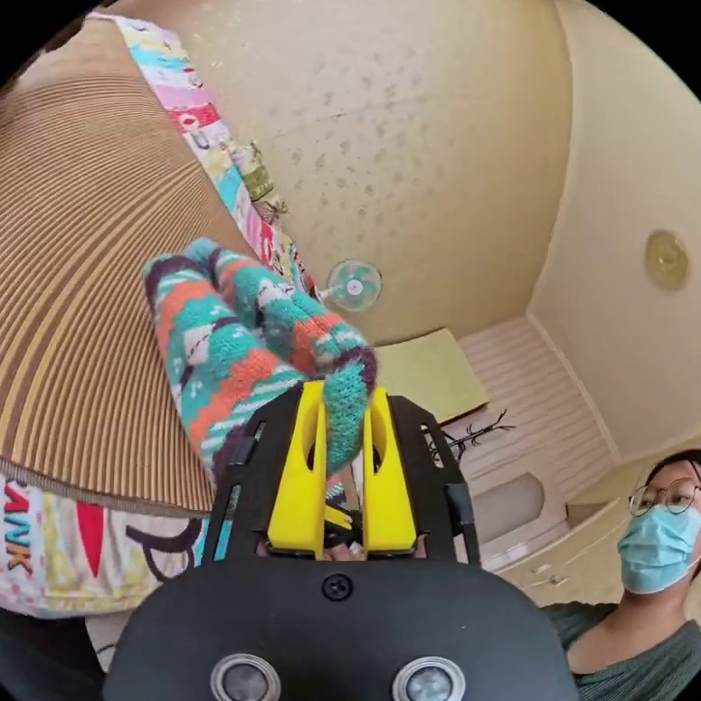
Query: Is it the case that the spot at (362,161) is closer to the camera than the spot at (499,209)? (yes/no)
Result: Yes
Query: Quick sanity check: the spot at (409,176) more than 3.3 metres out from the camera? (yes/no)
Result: No
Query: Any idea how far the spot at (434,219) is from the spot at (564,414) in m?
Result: Approx. 3.0 metres
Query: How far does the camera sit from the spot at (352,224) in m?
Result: Approx. 2.1 metres
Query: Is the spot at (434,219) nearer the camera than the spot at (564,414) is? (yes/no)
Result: Yes
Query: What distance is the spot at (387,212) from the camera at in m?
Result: Approx. 2.1 metres
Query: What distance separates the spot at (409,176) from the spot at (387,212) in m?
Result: Approx. 0.4 metres
